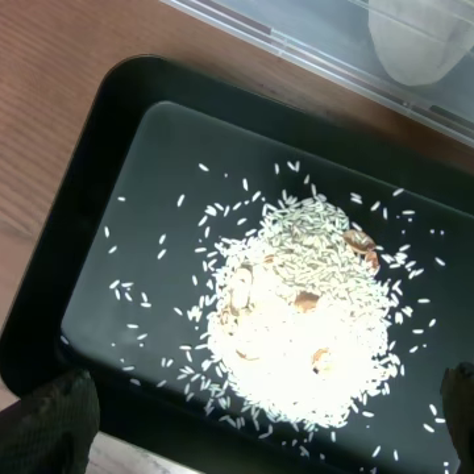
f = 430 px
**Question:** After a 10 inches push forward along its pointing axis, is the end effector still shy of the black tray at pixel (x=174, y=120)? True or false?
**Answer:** false

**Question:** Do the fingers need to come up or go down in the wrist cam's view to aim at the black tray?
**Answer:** up

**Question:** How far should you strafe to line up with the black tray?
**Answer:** 2.1 inches left

